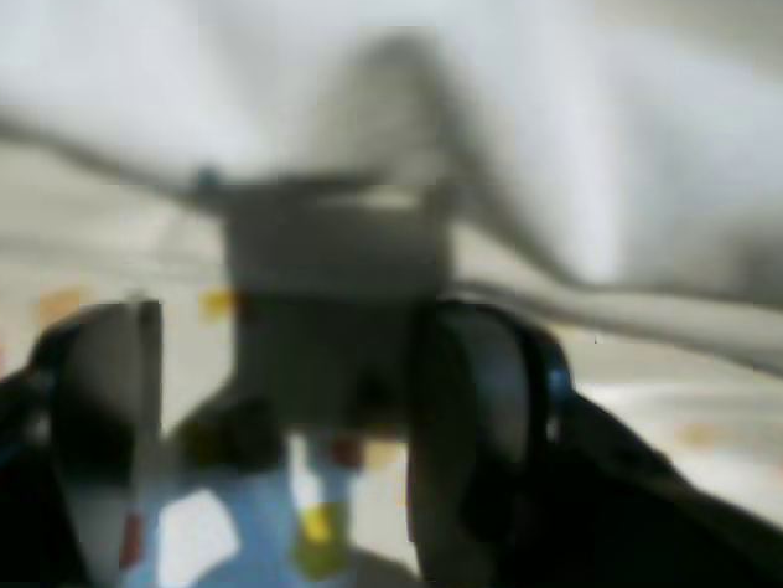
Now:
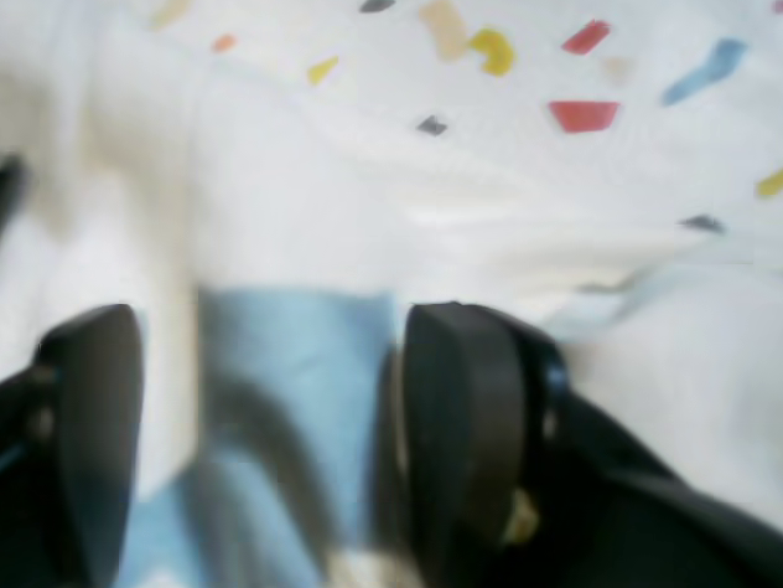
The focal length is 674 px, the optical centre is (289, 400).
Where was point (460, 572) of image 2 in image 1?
on the gripper
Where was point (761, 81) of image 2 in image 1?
out of view
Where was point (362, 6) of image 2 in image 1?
out of view
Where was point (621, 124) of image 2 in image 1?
out of view
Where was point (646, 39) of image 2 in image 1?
out of view
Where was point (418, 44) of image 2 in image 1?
out of view
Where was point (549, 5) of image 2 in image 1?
out of view
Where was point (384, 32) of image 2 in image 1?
out of view
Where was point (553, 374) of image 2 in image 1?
on the gripper
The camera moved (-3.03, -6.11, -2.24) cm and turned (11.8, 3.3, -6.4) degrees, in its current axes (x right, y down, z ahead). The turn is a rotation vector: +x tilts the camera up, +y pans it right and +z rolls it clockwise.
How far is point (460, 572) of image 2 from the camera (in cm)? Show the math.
Match in image 1: it moves with the camera, so can't triangulate
Depth by eye ≈ 8.9 cm
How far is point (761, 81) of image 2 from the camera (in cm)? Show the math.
Match in image 1: out of view, so can't triangulate
Depth by eye ≈ 12.8 cm
